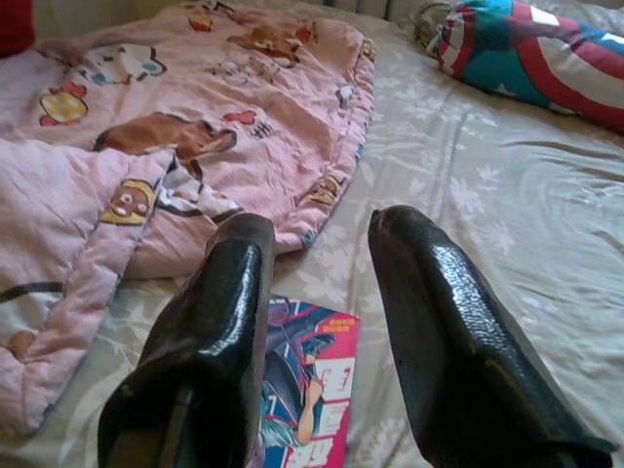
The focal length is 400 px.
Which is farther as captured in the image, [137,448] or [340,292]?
[340,292]

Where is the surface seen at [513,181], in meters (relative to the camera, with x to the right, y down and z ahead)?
(0.374, -0.089, 0.708)

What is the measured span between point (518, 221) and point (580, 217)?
0.426 ft

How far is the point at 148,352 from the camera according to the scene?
0.064 m

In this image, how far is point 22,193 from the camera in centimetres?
37.8

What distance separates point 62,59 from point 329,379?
823 mm

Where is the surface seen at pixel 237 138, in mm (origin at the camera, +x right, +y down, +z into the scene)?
(-114, -147, 626)

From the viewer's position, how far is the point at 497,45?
35.77 inches

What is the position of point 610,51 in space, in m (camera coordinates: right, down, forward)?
(0.664, -0.393, 0.848)

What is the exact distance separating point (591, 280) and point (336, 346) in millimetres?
399

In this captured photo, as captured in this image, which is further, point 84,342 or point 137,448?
point 84,342

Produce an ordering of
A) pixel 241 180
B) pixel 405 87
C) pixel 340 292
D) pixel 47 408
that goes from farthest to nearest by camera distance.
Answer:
1. pixel 405 87
2. pixel 241 180
3. pixel 340 292
4. pixel 47 408

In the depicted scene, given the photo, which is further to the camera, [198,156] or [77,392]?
[198,156]

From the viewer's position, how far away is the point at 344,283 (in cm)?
48.2

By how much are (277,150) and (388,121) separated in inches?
11.30

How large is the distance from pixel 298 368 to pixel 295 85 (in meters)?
0.616

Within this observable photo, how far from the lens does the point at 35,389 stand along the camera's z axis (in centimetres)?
32.5

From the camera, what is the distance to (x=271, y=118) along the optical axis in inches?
27.92

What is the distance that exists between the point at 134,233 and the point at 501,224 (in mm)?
530

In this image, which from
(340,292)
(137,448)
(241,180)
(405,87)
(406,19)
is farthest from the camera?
(406,19)

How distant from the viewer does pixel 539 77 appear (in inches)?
35.20

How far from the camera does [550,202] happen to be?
67.7 centimetres

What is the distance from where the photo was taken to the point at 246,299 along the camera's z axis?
6.4 cm
